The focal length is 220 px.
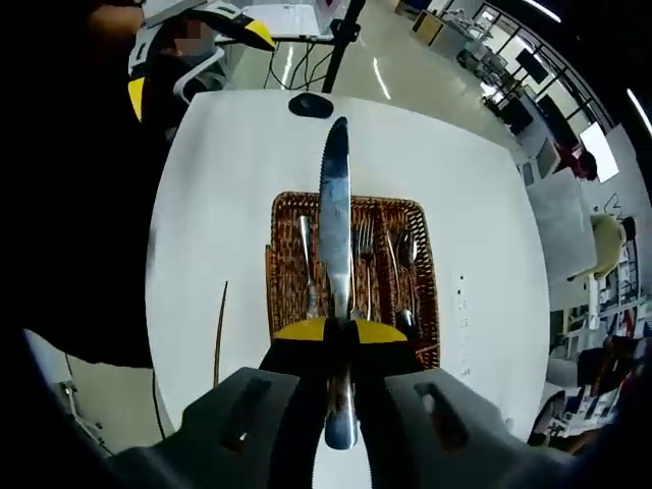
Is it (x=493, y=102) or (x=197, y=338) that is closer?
(x=197, y=338)

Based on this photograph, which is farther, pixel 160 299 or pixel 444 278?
pixel 444 278

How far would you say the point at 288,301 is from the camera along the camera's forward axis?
0.30 meters

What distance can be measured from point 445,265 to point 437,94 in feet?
9.51

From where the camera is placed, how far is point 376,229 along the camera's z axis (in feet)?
1.16

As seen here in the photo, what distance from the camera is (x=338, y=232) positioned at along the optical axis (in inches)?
4.81

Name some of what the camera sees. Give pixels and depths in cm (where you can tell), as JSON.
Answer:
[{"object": "table knife", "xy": [334, 234], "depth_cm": 12.2}, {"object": "wicker cutlery tray", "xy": [280, 271]}]

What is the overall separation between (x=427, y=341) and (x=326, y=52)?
2.86 m

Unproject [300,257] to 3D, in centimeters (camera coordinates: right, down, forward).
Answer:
(-5.8, 4.7, 32.6)

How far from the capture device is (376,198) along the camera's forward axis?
0.34m

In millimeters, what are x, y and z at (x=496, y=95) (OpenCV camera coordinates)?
(3449, -2851, 3033)

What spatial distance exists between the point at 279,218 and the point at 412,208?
0.23 m

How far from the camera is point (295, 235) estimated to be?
0.34m

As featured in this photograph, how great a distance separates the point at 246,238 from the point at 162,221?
0.543 feet

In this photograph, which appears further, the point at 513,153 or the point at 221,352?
the point at 513,153

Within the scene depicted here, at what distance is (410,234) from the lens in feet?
1.19

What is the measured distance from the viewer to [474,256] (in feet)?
1.41

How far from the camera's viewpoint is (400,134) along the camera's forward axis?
49.2cm
